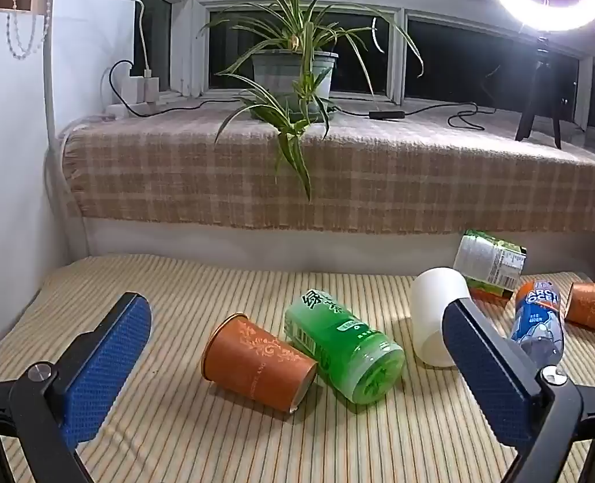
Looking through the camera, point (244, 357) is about 28.8 centimetres away.
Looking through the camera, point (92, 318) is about 38.7 centimetres away.
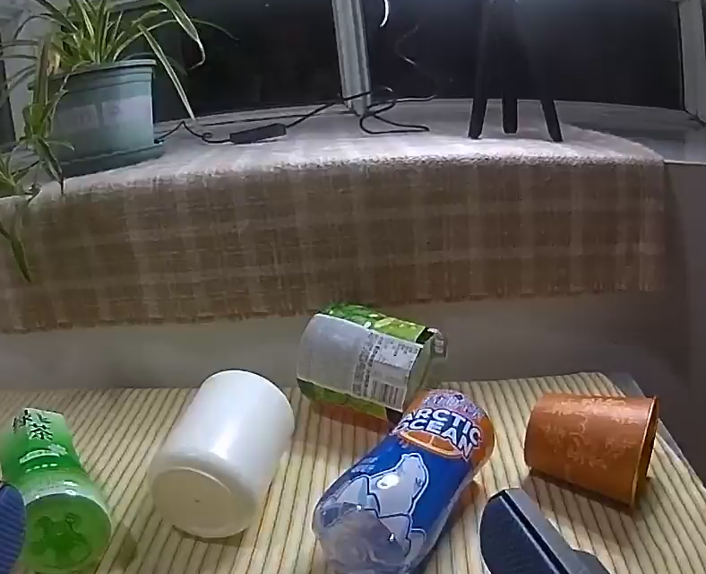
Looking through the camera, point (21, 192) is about 39.4 centimetres away.
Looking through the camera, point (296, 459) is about 39.4 centimetres away.
